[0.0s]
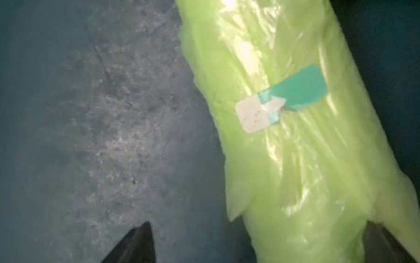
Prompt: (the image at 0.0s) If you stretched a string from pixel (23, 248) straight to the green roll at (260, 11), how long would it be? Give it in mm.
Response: 150 mm

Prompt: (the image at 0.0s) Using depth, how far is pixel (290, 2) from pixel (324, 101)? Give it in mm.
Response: 31 mm

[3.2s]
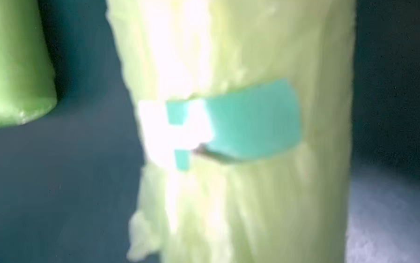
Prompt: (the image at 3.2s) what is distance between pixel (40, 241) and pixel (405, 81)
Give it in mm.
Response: 278 mm

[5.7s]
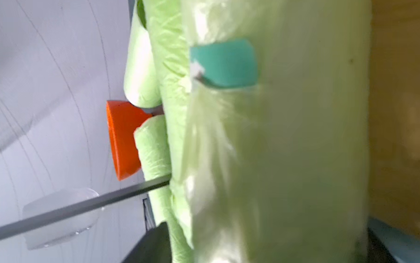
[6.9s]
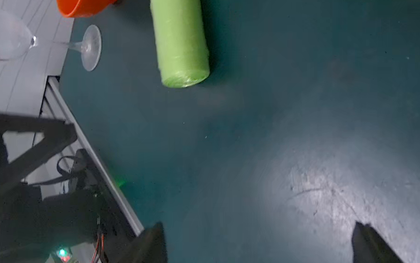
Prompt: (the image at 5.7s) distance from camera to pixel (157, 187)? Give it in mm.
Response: 219 mm

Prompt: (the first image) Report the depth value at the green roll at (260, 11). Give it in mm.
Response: 93 mm

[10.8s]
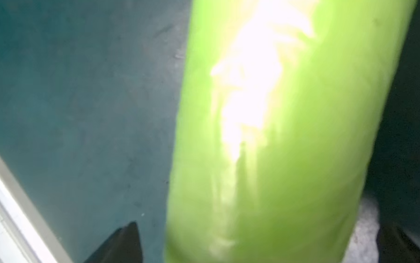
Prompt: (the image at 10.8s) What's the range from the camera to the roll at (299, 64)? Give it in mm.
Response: 60 mm

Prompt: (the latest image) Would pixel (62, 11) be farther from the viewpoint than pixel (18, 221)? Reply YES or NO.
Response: NO

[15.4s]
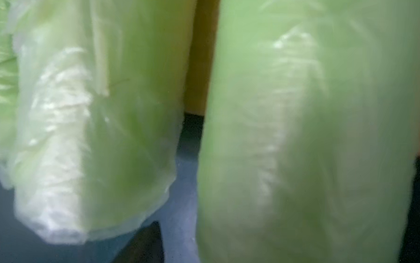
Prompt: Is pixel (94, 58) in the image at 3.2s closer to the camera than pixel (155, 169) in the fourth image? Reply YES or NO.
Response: YES

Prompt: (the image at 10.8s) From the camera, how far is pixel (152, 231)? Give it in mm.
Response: 156 mm

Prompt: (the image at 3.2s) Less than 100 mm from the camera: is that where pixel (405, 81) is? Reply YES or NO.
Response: NO

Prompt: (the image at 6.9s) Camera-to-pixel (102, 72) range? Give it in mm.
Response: 488 mm

